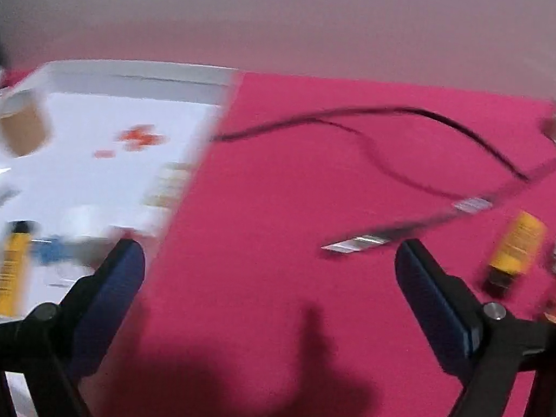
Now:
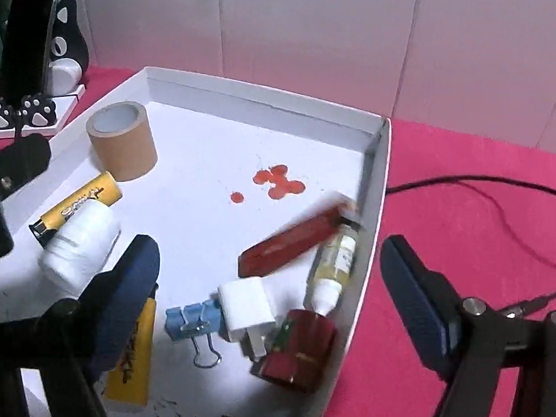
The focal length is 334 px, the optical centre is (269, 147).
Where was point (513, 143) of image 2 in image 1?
[399, 84]
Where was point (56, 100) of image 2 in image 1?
out of view
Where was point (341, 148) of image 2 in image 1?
[201, 103]
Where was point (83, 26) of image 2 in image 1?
[4, 36]
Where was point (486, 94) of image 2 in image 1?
[354, 37]
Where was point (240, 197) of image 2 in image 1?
[107, 154]
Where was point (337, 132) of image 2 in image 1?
[196, 91]
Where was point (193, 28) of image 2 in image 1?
[85, 24]
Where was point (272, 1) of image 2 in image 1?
out of view
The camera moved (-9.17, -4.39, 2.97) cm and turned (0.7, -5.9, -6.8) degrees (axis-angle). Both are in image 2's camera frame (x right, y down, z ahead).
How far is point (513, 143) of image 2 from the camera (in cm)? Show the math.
Match in image 1: (399, 84)
Lens distortion: too large to triangulate
Depth by eye ≈ 31.7 cm
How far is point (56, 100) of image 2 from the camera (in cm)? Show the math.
Match in image 1: out of view, so can't triangulate
Depth by eye ≈ 33.9 cm
